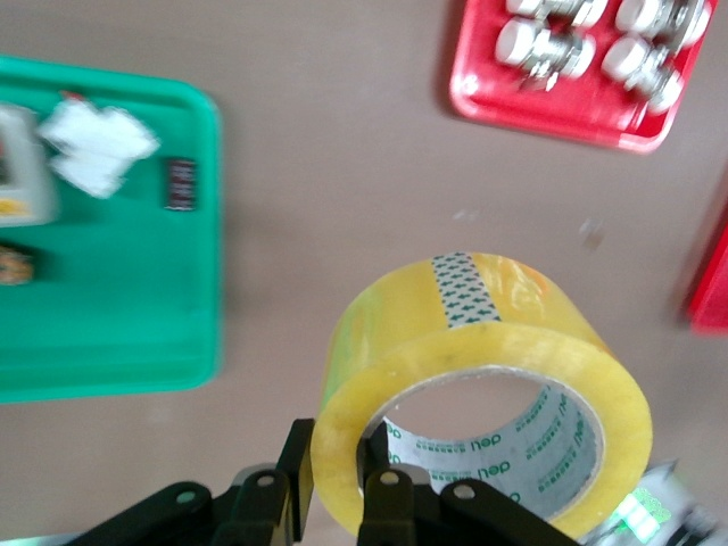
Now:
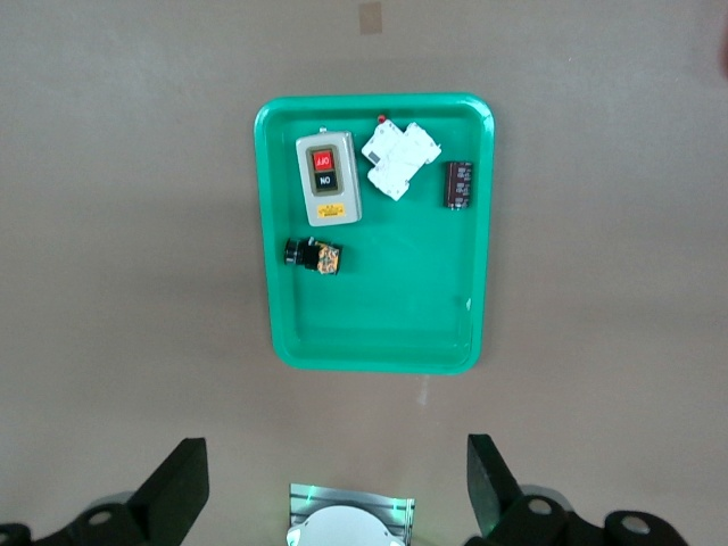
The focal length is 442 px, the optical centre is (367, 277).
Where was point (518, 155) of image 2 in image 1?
[249, 157]
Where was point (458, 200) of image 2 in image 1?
[183, 203]
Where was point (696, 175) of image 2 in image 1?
[414, 191]
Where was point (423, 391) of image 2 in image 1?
[159, 409]
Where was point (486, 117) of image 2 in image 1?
[212, 112]
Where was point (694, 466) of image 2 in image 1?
hidden
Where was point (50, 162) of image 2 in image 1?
out of view
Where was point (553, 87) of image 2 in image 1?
[283, 89]
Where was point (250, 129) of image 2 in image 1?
out of view
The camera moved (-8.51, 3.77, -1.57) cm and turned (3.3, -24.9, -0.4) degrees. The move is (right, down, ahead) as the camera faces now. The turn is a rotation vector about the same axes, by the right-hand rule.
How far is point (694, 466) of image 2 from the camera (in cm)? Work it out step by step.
In image 1: hidden, so can't triangulate
Depth by eye ≈ 59.5 cm
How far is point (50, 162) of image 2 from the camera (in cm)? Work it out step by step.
In image 1: out of view, so can't triangulate
Depth by eye ≈ 55.3 cm
